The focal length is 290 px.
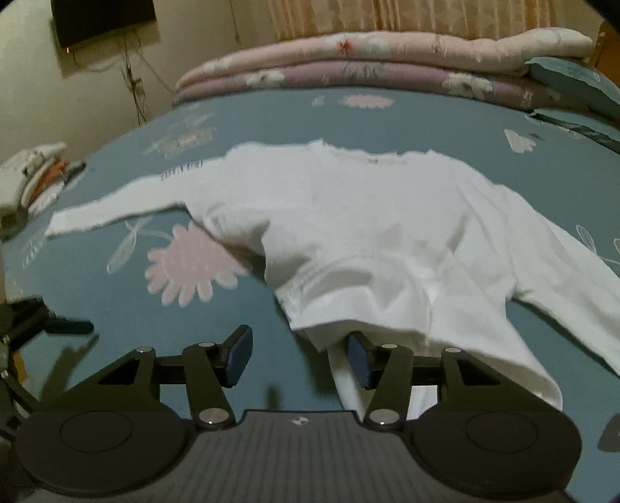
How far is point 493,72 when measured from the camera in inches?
22.90

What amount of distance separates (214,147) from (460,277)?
545 mm

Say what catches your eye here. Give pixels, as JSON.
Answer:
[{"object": "white long-sleeved cloth shirt", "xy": [387, 240]}]

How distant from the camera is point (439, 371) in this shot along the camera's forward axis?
0.084 metres

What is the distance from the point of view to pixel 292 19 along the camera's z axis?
1.892 meters

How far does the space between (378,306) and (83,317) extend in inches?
12.72

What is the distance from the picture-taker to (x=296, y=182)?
0.369 m

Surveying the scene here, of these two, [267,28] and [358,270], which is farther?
[267,28]

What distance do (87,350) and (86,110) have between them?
177.7cm

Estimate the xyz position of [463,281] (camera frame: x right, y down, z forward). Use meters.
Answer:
(0.105, 0.011, 0.166)

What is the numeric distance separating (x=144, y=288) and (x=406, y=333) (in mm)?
269

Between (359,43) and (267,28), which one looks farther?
(267,28)

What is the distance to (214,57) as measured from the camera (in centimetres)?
186.5

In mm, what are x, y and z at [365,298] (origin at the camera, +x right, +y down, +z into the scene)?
(32, 17, 140)

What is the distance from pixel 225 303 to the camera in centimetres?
24.9

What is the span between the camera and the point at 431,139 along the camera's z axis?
0.430 meters

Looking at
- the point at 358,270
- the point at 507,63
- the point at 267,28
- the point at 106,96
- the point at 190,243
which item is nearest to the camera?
the point at 358,270

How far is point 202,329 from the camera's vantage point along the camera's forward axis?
0.233m
